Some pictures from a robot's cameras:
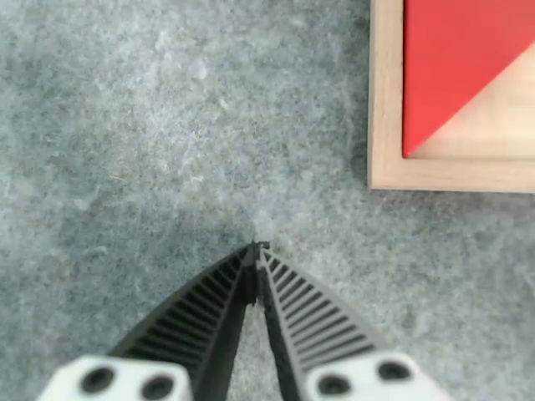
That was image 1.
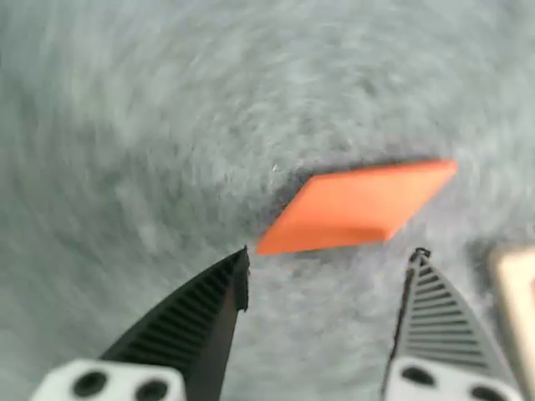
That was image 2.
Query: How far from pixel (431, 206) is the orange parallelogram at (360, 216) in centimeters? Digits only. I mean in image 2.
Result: 2.8
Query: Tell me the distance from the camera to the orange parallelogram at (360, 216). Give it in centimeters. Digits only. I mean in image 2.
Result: 13.0
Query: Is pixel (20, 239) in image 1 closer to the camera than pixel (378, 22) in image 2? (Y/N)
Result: N
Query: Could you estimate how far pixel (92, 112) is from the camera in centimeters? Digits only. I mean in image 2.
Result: 14.4
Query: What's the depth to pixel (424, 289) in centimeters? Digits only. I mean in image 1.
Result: 13.0
